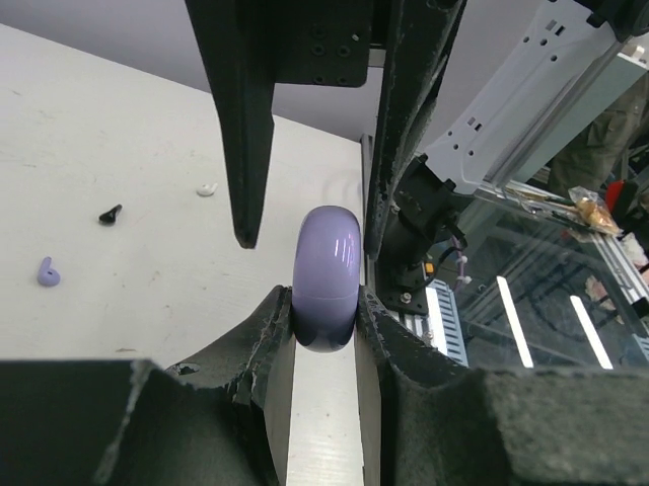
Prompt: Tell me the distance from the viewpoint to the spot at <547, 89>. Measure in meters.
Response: Somewhere near 0.38 m.

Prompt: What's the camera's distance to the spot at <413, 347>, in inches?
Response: 3 in.

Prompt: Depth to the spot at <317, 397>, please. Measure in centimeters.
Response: Close to 38 cm.

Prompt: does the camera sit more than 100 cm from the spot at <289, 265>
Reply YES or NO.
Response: NO

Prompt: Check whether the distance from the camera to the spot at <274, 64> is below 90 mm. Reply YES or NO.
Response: NO

